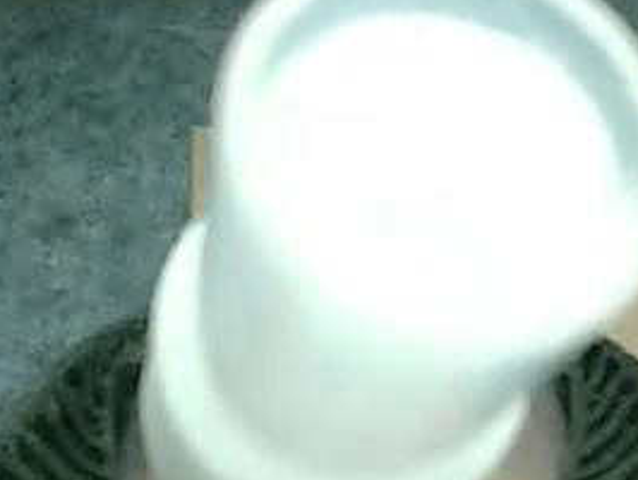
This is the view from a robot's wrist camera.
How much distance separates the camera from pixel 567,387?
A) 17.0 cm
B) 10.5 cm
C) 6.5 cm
B
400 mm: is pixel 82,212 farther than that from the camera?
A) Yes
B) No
B
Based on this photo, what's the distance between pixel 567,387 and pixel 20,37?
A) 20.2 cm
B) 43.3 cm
A
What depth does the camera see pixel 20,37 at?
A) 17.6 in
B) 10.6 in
B
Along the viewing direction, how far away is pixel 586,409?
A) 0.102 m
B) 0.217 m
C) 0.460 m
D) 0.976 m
A
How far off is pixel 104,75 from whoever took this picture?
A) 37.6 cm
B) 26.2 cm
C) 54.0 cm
B
